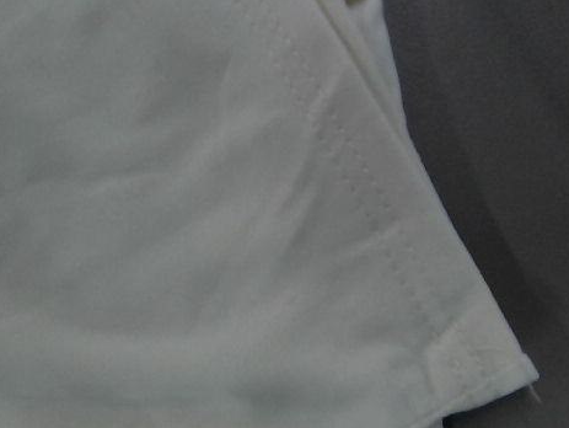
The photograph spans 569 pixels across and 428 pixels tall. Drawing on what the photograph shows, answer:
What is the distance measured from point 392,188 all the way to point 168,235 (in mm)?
63

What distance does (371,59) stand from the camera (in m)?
0.152

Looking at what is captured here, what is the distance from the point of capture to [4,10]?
0.532ft

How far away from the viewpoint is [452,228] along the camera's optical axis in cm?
15.1

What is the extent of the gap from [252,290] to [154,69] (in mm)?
67

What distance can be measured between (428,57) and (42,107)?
0.108m

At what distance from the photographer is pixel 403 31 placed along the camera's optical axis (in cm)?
15.6

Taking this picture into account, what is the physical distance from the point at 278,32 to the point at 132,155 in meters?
0.053

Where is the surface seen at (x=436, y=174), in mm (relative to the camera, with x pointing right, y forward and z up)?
(42, 157, 11)

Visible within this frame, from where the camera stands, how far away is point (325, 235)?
154mm

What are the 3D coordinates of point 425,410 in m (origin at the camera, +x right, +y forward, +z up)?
(0.038, 0.150, -0.052)

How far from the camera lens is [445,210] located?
0.156 m

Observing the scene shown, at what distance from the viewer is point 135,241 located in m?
0.160

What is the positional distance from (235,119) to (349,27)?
39 mm

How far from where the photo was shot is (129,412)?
0.520 ft

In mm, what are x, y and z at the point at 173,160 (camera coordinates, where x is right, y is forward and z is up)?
(-31, 159, 15)

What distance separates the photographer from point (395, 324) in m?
0.151

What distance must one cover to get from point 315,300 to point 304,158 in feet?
0.128
